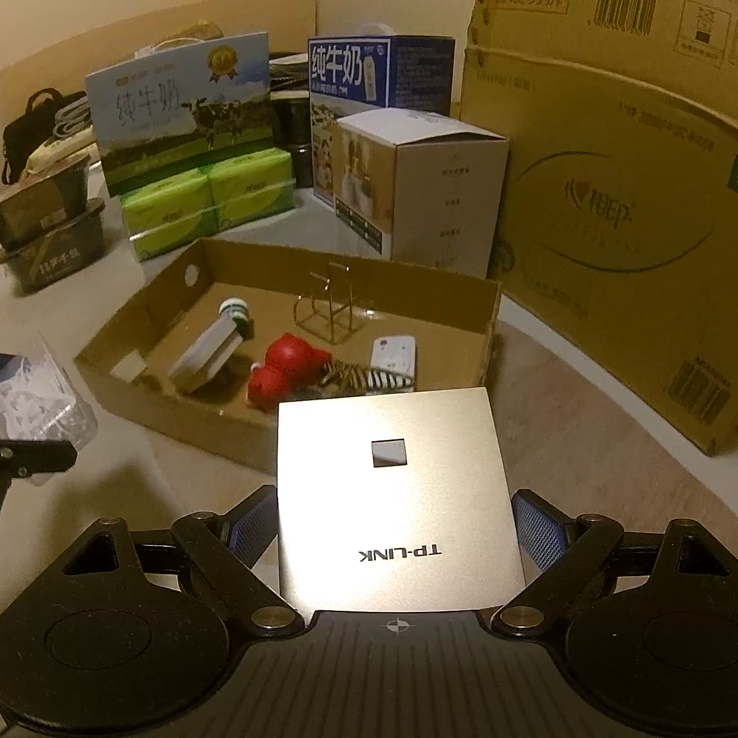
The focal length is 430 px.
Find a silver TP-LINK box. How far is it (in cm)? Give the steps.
Pixel: (395, 500)
Endpoints: (278, 511), (510, 496)
Apparent size = sqrt((510 - 278)^2 + (511 - 496)^2) = 232 px
True size: about 7.3 cm
Distance = focal length * true size / apparent size = 430 * 7.3 / 232 = 13.5 cm
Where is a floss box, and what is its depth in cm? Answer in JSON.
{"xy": [35, 398], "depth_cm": 16.6}
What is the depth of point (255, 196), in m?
0.547
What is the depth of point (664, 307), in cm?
30.1
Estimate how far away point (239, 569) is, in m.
0.069
